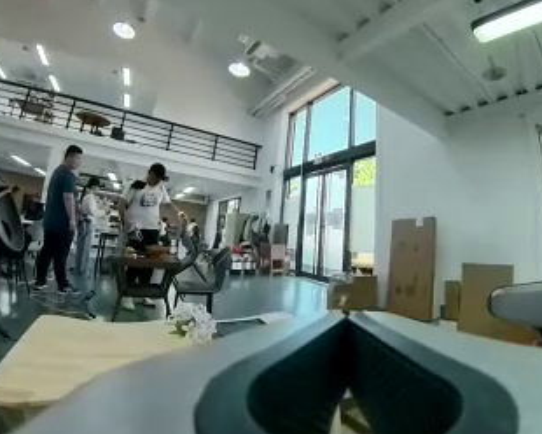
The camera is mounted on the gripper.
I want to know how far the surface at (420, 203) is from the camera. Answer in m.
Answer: 3.11
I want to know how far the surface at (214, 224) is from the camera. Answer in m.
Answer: 8.58
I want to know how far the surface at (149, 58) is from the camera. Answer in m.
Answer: 6.13
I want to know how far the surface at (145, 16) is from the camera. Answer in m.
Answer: 5.44
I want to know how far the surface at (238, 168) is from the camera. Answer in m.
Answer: 7.27
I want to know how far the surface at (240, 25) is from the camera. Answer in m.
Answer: 1.52
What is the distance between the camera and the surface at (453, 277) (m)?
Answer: 2.65
